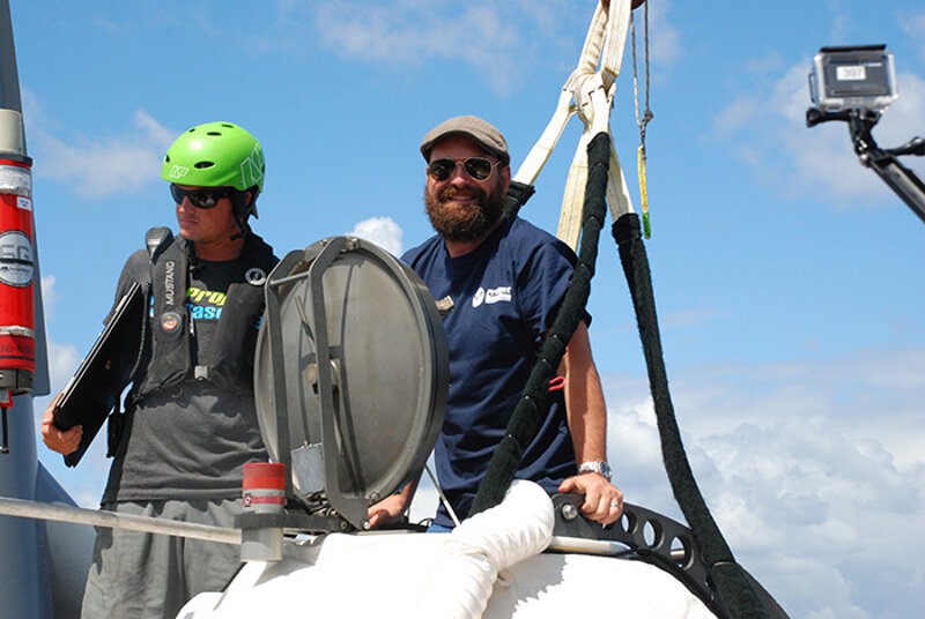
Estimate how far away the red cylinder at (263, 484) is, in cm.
318.8
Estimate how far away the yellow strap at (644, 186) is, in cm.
435.5
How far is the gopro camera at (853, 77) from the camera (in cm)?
210.9
